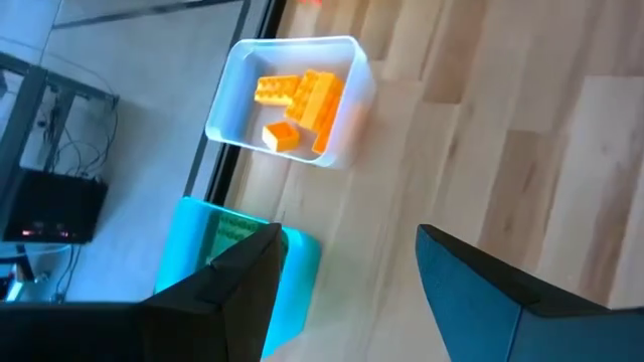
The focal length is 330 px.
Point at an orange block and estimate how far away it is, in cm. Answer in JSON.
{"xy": [276, 86], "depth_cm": 41.4}
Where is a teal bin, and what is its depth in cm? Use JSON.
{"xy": [208, 226], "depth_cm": 43.8}
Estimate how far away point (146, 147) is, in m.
2.288
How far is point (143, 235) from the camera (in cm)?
208.7
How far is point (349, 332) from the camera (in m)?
0.318
